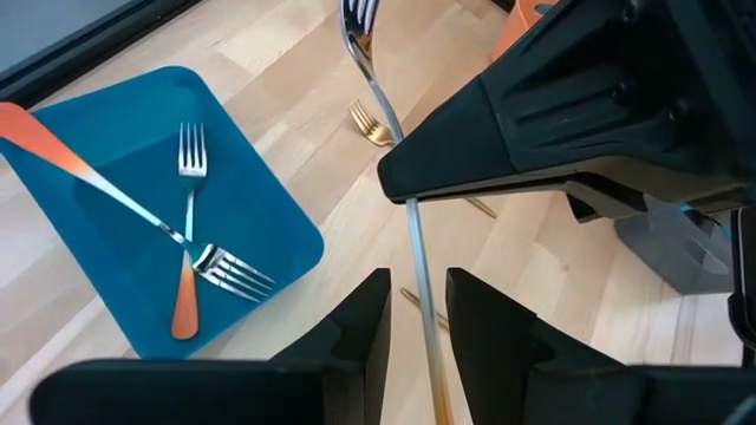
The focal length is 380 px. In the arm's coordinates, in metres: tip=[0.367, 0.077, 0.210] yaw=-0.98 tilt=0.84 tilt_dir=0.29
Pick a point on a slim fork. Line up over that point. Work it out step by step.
Slim fork: at (225, 270)
Spot straight below the gripper: (309, 355)
Gap right in the picture ≈ -0.072 m
Gap up in the picture ≈ 0.060 m
Picture right, in the arm's axes = (cos(yaw), sin(yaw)) = (cos(-0.98), sin(-0.98)) = (0.557, -0.830)
Picture up, in the arm's axes = (-sin(yaw), cos(yaw)) = (0.830, 0.557)
Move = gap right · picture right + gap up · picture up = -0.072 · (0.557, -0.830) + 0.060 · (0.830, 0.557) = (0.010, 0.093) m
New position = tip + move = (0.367, 0.077) + (0.010, 0.093) = (0.377, 0.170) m
Length of the move = √(0.010² + 0.093²) = 0.094 m
Already lined up (within 0.02 m)? 0.094 ≥ 0.02, so no
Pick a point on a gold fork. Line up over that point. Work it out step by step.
Gold fork: at (376, 131)
Spot straight below the gripper: (309, 355)
Gap right in the picture ≈ 0.049 m
Gap up in the picture ≈ 0.218 m
Picture right, in the arm's axes = (cos(yaw), sin(yaw)) = (cos(-0.98), sin(-0.98)) = (0.557, -0.830)
Picture up, in the arm's axes = (-sin(yaw), cos(yaw)) = (0.830, 0.557)
Move = gap right · picture right + gap up · picture up = 0.049 · (0.557, -0.830) + 0.218 · (0.830, 0.557) = (0.208, 0.081) m
New position = tip + move = (0.367, 0.077) + (0.208, 0.081) = (0.575, 0.158) m
Length of the move = √(0.208² + 0.081²) = 0.223 m
Already lined up (within 0.02 m)? 0.223 ≥ 0.02, so no
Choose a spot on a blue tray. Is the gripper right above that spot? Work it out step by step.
Blue tray: at (116, 124)
Spot straight below the gripper: (309, 355)
Gap right in the picture ≈ -0.163 m
Gap up in the picture ≈ 0.154 m
Picture right, in the arm's axes = (cos(yaw), sin(yaw)) = (cos(-0.98), sin(-0.98)) = (0.557, -0.830)
Picture up, in the arm's axes = (-sin(yaw), cos(yaw)) = (0.830, 0.557)
Move = gap right · picture right + gap up · picture up = -0.163 · (0.557, -0.830) + 0.154 · (0.830, 0.557) = (0.037, 0.221) m
New position = tip + move = (0.367, 0.077) + (0.037, 0.221) = (0.404, 0.298) m
Length of the move = √(0.037² + 0.221²) = 0.224 m
Lined up (within 0.02 m)? 0.224 ≥ 0.02, so no
